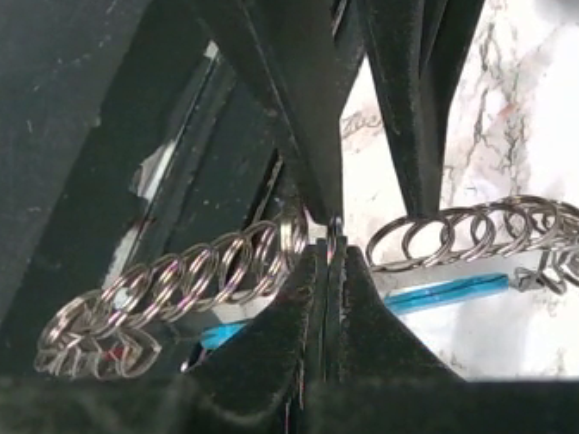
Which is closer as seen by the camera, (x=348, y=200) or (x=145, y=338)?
(x=145, y=338)

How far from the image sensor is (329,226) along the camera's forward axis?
16.6 centimetres

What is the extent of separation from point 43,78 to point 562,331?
0.362 meters

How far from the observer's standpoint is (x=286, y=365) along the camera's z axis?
3.40 inches

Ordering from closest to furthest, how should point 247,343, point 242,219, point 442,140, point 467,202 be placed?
point 247,343 → point 442,140 → point 467,202 → point 242,219

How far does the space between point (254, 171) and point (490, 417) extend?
0.374m

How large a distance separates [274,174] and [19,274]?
0.554 ft

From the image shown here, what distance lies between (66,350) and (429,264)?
3.92 inches

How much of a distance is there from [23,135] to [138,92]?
8.4 cm

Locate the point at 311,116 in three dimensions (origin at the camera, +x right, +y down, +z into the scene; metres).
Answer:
(0.005, -0.024, 0.161)

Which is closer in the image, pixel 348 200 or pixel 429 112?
pixel 429 112

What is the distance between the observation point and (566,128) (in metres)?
0.351

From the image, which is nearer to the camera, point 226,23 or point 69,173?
point 226,23

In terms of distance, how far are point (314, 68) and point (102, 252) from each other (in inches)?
11.24

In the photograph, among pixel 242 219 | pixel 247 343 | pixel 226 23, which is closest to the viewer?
pixel 247 343

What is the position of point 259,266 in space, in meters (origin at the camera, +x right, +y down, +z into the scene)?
(-0.007, 0.012, 0.168)

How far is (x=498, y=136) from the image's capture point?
362mm

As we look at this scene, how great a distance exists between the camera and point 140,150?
428 mm

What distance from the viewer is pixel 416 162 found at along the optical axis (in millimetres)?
149

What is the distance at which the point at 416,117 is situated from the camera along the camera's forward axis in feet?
0.470

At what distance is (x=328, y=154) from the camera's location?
0.168m

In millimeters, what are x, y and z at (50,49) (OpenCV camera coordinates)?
(-161, -115, 470)

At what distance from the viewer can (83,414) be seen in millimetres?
35
